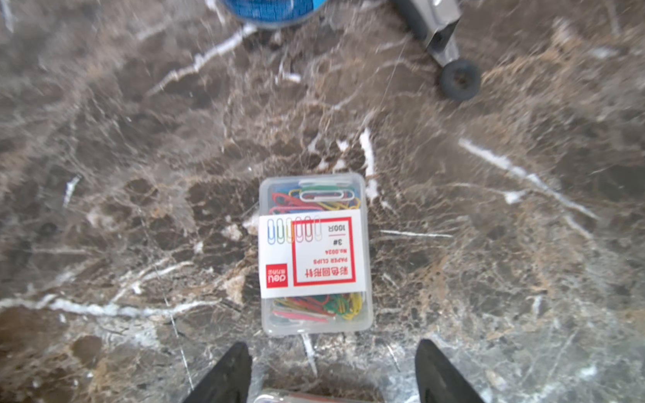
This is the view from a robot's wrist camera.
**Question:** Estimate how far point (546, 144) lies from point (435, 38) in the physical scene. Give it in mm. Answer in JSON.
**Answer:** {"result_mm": 86}

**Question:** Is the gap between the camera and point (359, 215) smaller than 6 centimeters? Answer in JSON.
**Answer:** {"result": false}

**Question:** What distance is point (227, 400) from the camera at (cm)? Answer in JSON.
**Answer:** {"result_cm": 7.8}

